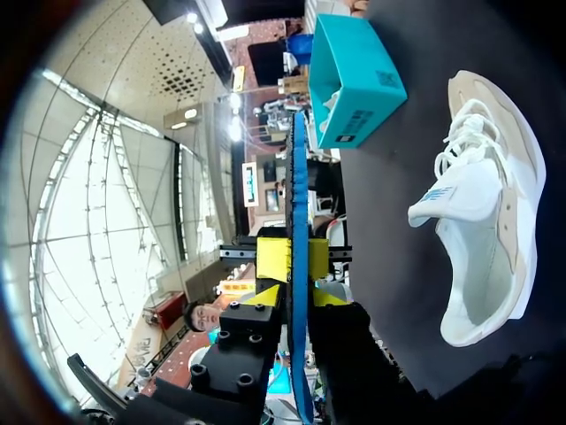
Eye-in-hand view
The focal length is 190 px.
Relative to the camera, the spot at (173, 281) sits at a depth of 473.6 cm.
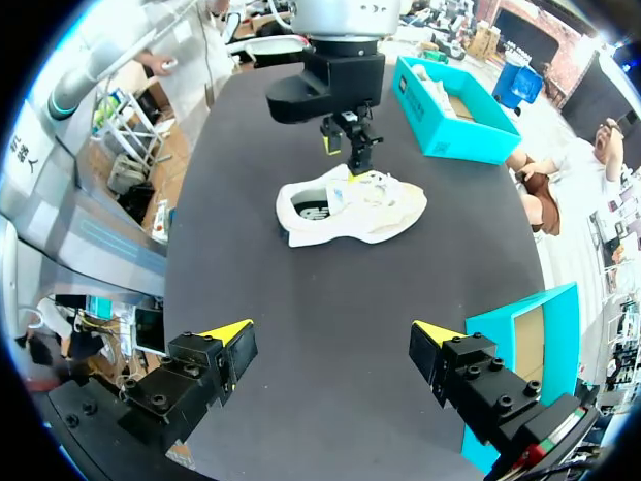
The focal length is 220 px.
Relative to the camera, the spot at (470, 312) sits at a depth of 35.4 cm.
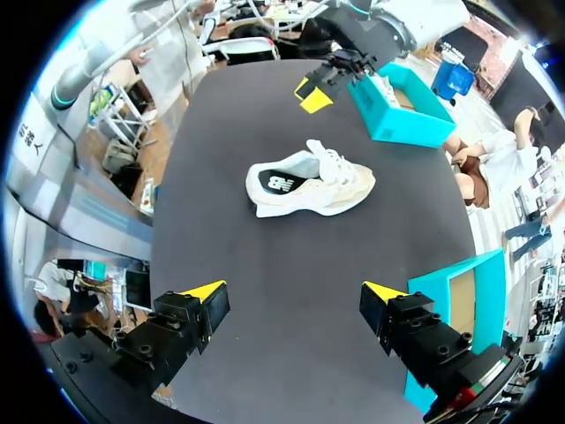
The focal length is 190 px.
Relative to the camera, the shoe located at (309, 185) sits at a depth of 32.4 cm.
